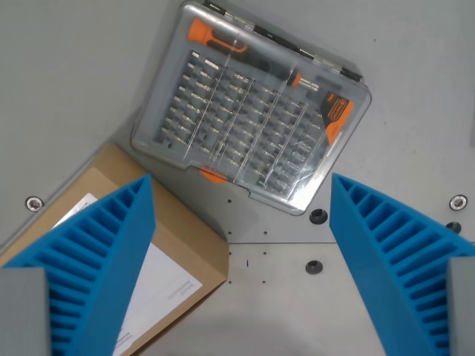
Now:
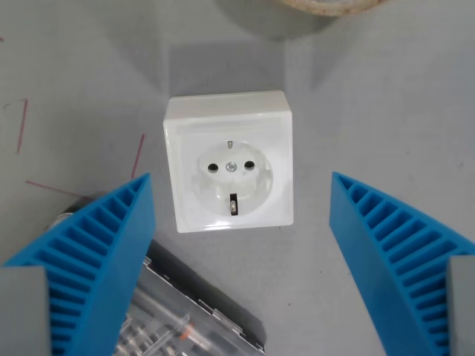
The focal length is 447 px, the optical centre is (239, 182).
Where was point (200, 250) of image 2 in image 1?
[288, 12]
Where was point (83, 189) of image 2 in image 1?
out of view
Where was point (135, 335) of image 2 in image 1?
[259, 94]
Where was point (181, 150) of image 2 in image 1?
out of view
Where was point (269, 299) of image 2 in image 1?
[356, 41]
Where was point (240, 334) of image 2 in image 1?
[341, 72]
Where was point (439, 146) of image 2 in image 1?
out of view
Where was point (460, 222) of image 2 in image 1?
out of view
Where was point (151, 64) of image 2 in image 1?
out of view
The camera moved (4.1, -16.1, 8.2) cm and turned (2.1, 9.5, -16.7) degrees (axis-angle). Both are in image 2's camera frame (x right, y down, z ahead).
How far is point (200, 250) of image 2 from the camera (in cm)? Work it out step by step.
Match in image 1: (288, 12)
Lens distortion: small
Corrected for the turn = (288, 12) rotated by (-2.1, -9.5, 16.7) degrees = (258, 42)
Disparity in y = 42 - 250 = -208 px
Pixels from centre = 42 - 182 = -140 px
Depth = (focal length × move down - pixels from centre × move ahead) / disparity = (447 × (-16.1) - (-140) × 8.2) / (-208) = (-7196.7 - (-1148)) / (-208) = -6048.7 / (-208) = 29.1 cm
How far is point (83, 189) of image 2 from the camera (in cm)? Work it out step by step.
Match in image 1: out of view, so can't triangulate
Estimated depth ≈ 27.2 cm
